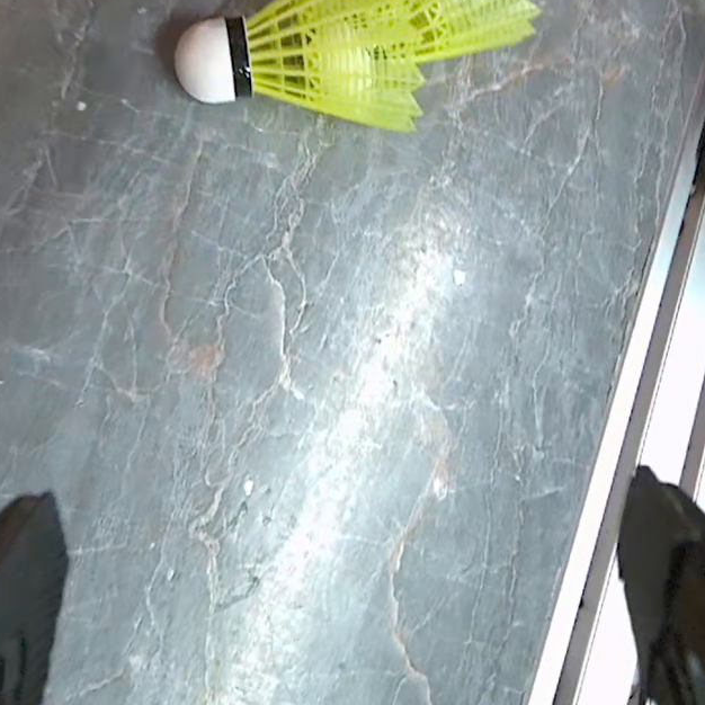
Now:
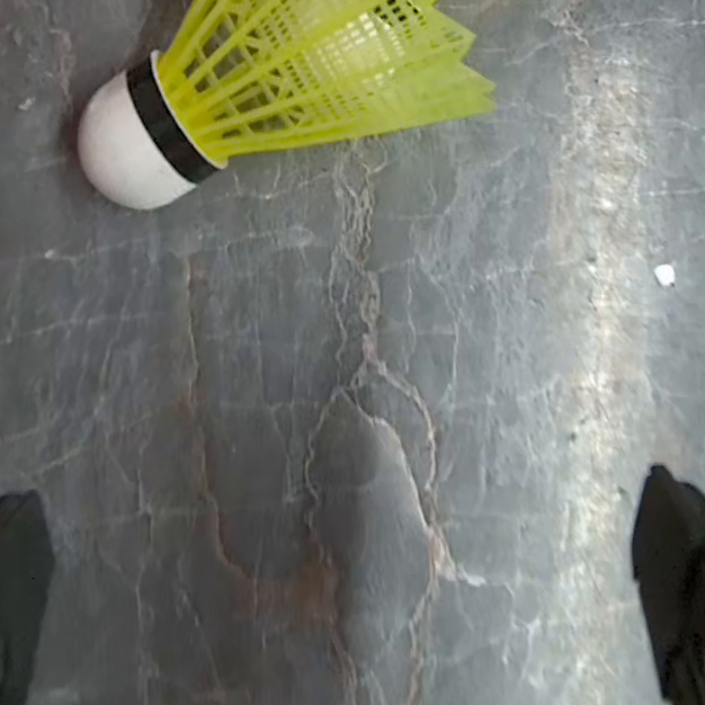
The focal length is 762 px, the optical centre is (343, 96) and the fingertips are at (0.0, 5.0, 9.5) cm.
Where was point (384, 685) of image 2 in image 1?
[227, 430]
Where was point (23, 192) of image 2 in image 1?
[122, 58]
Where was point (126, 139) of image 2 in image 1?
[217, 52]
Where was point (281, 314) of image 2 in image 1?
[244, 198]
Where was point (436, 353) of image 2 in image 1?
[322, 260]
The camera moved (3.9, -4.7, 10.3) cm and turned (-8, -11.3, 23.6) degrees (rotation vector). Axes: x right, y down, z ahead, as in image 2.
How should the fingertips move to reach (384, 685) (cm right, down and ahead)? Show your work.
Same point in image 1: (227, 430)
Lens distortion: small
With the camera's turn undone = (227, 430) rotated by (8, 11.3, -23.6) degrees = (492, 301)
Parallax in y = 301 - 685 = -384 px
Pixels from centre = 301 - 96 = 205 px
Depth = (focal length × move down - pixels from centre × move ahead) / parallax = (762 × (-4.7) - 205 × 10.3) / (-384) = (-3581.4 - 2111.5) / (-384) = -5692.9 / (-384) = 14.8 cm
Right of the camera ≈ 0.8 cm
Down from the camera ≈ 10.7 cm
From the fingertips = (right, down, depth) - fingertips = (0.8, 10.7, 14.8) - (0.0, 5.0, 9.5) = (0.8, 5.7, 5.3) cm
Would closing now pinch that exact spot? no
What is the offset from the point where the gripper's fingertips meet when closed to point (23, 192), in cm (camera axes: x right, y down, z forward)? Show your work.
Same point in image 1: (122, 58)
Lens distortion: small
With the camera's turn undone = (122, 58) rotated by (8, 11.3, -23.6) degrees = (255, 16)
Parallax in x = 255 - 23 = 232 px
Pixels from centre = 255 - 343 = -88 px
Depth = (focal length × move right - pixels from centre × move ahead) / parallax = (762 × 3.9 - (-88) × 10.3) / 232 = (2971.8 - (-906.4)) / 232 = 3878.2 / 232 = 16.7 cm
Right of the camera = (x - centre x) × depth / focal length = (23 - 343) × 16.7 / 762 = -7.0 cm
Down from the camera = (y - centre y) × depth / focal length = (192 - 96) × 16.7 / 762 = 2.1 cm
From the fingertips = (right, down, depth) - fingertips = (-7.0, 2.1, 16.7) - (0.0, 5.0, 9.5) = (-7.0, -2.9, 7.2) cm
Would closing now pinch that exact spot? no
